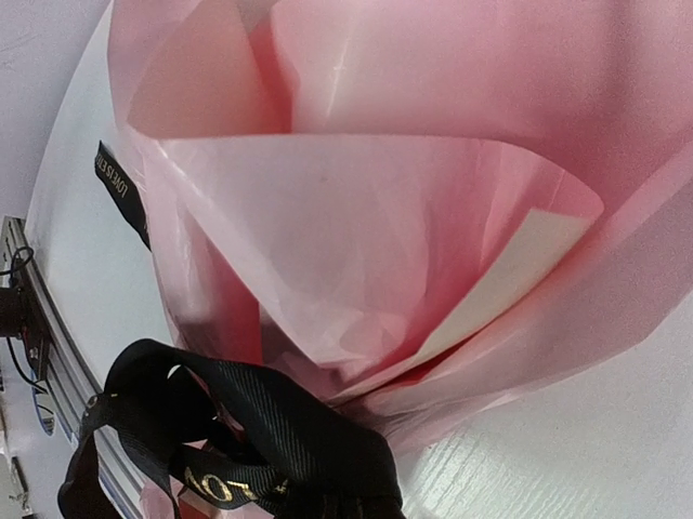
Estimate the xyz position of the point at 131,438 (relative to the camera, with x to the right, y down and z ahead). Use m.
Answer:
(-0.061, 0.053, 0.090)

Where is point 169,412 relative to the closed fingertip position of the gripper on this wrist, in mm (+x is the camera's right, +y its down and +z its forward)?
(-52, -7, 1)

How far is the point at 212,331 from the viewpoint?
0.333 ft

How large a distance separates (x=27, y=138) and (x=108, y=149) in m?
0.293

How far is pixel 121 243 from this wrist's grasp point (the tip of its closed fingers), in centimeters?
24.5

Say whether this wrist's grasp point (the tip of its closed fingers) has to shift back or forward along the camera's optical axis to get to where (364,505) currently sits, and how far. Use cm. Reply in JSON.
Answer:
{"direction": "back", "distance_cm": 3.1}

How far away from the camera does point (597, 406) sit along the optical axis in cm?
10.4

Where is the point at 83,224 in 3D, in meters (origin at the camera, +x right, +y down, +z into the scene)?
(-0.247, -0.035, 0.303)

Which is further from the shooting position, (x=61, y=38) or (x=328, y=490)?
(x=61, y=38)

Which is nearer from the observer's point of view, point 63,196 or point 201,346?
point 201,346

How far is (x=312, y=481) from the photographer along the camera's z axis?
0.214ft

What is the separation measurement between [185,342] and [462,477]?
0.115 metres

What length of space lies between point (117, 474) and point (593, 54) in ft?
1.305

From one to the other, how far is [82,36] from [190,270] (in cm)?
56.1

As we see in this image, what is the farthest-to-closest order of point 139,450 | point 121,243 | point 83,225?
1. point 83,225
2. point 121,243
3. point 139,450

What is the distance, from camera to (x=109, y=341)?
25.9 centimetres

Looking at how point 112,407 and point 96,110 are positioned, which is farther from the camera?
point 96,110

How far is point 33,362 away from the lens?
321 millimetres

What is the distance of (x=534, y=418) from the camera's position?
0.115 meters

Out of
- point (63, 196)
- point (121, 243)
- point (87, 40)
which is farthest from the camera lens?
point (87, 40)

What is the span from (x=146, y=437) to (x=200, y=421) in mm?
17

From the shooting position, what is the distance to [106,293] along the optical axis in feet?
0.871

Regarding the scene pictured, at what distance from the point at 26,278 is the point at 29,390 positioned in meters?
0.152

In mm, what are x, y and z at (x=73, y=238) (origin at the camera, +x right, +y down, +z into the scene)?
(-273, -22, 317)

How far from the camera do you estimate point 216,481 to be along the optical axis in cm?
8.0

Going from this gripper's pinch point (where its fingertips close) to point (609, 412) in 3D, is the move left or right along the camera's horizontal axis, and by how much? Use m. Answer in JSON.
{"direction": "right", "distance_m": 0.094}

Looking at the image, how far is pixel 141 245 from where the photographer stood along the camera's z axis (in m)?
0.241
